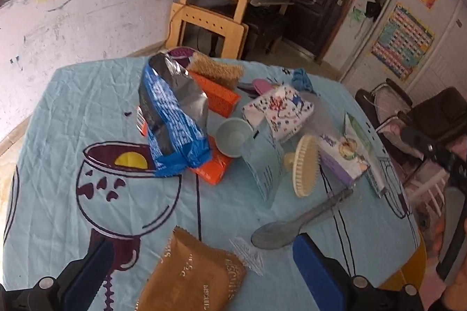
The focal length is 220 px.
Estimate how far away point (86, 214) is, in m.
0.169
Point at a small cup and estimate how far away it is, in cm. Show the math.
Location: (232, 136)
Endpoints: (222, 154), (242, 119)
Size in the image = sqrt((242 - 222)^2 + (154 - 119)^2) = 40 px
True size: about 3.7 cm
Depth = focal length * true size / size in the image = 220 * 3.7 / 40 = 20.4 cm
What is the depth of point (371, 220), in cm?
22.2
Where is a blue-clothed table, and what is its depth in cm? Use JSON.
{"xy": [61, 107], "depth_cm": 22.2}
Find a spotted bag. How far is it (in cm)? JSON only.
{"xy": [277, 109], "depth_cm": 22.9}
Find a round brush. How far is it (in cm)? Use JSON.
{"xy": [304, 165], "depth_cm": 19.1}
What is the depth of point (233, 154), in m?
0.190
